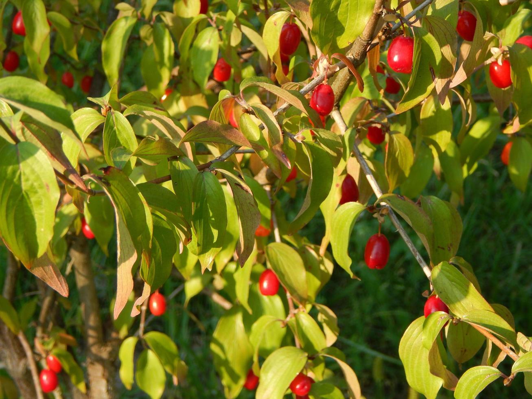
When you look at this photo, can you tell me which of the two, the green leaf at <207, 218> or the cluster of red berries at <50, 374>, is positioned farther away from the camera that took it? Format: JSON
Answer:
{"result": "cluster of red berries"}
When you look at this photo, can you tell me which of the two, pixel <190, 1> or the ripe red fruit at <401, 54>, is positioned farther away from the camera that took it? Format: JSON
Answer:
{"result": "pixel <190, 1>"}
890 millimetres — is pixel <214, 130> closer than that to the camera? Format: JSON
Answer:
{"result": true}
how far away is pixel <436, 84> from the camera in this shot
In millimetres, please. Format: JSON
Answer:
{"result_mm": 389}
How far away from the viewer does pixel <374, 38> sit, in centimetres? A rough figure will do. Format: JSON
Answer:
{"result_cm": 41}
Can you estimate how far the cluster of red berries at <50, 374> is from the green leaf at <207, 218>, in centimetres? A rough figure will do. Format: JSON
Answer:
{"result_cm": 34}
